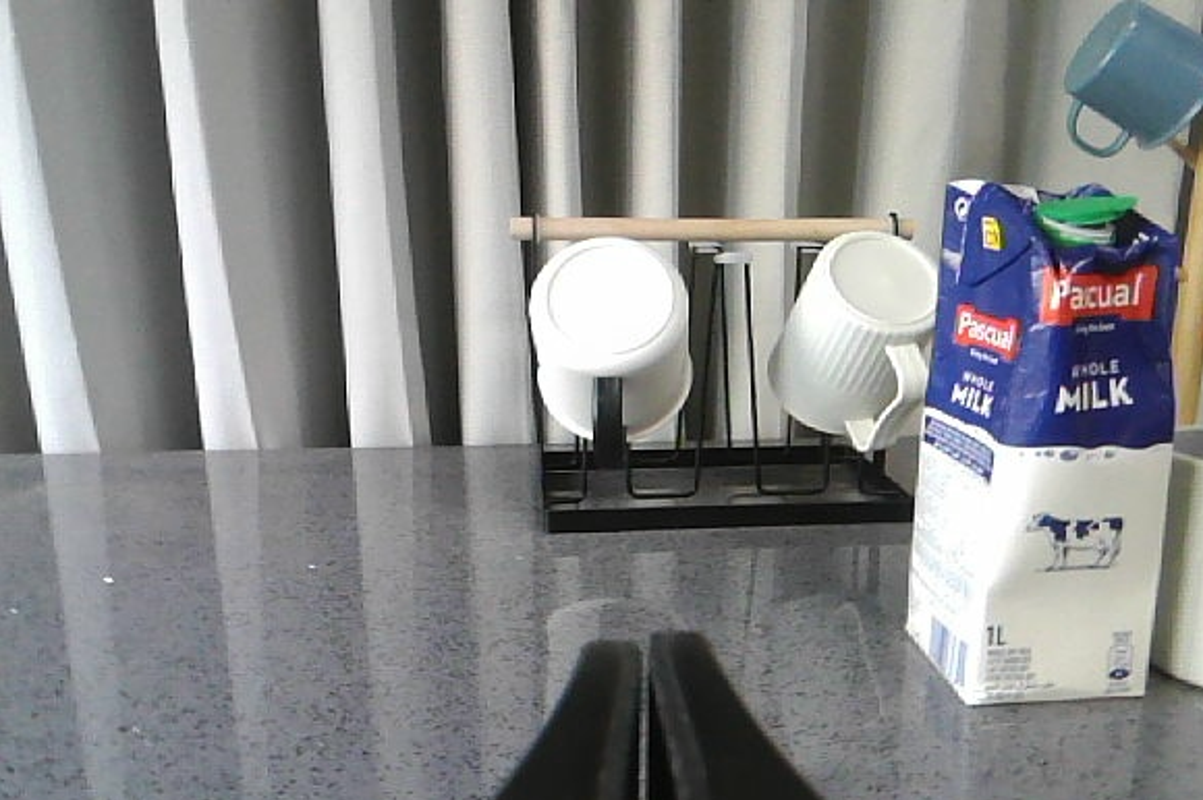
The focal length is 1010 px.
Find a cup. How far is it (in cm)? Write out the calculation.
Position in the image: (1143, 71)
Endpoints: (1073, 56), (1194, 116)
Size in pixels = sqrt((1194 - 1073)**2 + (116 - 56)**2) = 135 px
Actual size ~ 8.5 cm
Distance = focal length * actual size / size in pixels = 1010 * 8.5 / 135 = 63.6 cm
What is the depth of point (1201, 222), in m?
0.670
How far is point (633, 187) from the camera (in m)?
0.731
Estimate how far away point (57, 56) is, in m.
0.674
